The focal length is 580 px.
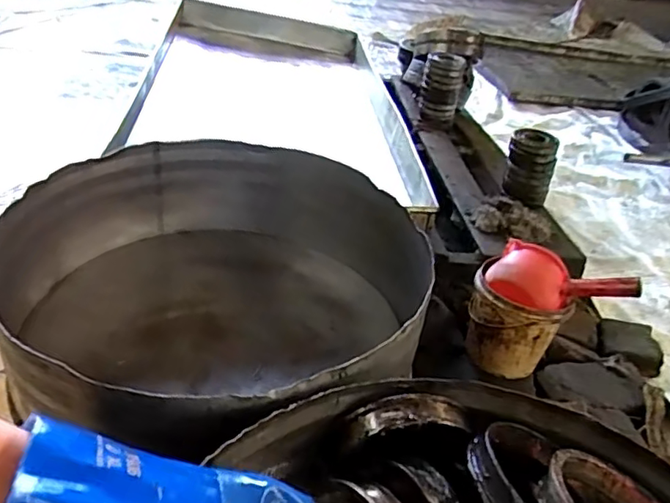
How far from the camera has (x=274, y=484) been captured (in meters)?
0.40

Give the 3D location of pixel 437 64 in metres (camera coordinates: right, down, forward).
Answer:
(0.314, -0.571, 1.760)

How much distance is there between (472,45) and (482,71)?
55.7 cm

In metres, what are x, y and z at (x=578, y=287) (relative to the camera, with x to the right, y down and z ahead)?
(0.424, 0.062, 1.007)

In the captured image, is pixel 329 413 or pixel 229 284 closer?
pixel 329 413

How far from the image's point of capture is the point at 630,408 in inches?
41.36

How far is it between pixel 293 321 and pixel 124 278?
0.29 meters

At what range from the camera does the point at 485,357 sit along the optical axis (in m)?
1.09

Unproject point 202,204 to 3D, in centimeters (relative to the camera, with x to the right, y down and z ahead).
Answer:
(-24.0, -8.5, 105.0)

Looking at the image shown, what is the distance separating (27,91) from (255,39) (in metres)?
0.82

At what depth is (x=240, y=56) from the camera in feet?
7.02

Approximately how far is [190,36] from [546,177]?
136.9 centimetres

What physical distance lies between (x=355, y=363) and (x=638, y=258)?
120.9cm

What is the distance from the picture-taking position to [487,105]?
2.41 metres

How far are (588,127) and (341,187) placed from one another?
1572mm

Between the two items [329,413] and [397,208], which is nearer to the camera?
[329,413]

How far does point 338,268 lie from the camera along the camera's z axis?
1.05 meters

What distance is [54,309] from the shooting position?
915mm

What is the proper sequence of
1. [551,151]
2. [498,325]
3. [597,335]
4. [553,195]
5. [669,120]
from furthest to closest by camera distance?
[669,120] > [553,195] > [551,151] > [597,335] > [498,325]

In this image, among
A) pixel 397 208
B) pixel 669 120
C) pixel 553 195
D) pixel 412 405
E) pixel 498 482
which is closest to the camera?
pixel 498 482

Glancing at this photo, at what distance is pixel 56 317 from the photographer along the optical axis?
912 millimetres

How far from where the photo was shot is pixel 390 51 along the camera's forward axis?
2.51 m
